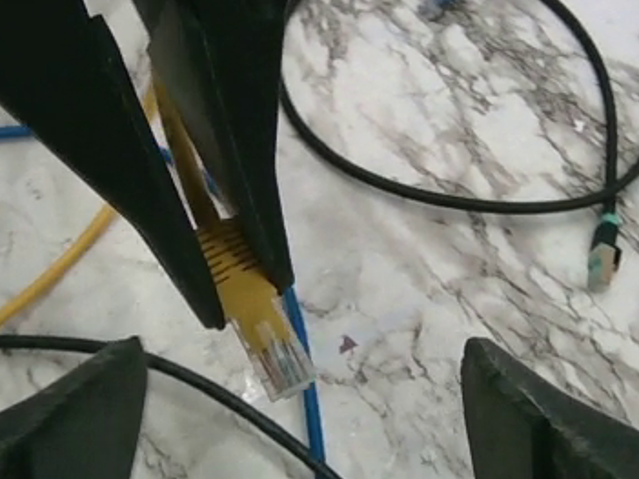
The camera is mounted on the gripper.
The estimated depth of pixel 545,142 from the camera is 41 cm.
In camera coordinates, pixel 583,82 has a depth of 43 cm.
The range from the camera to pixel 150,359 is 31 cm.
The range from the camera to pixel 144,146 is 12 cm.
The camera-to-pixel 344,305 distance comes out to 34 cm.
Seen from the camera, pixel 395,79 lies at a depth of 42 cm.
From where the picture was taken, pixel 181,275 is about 15 cm away.
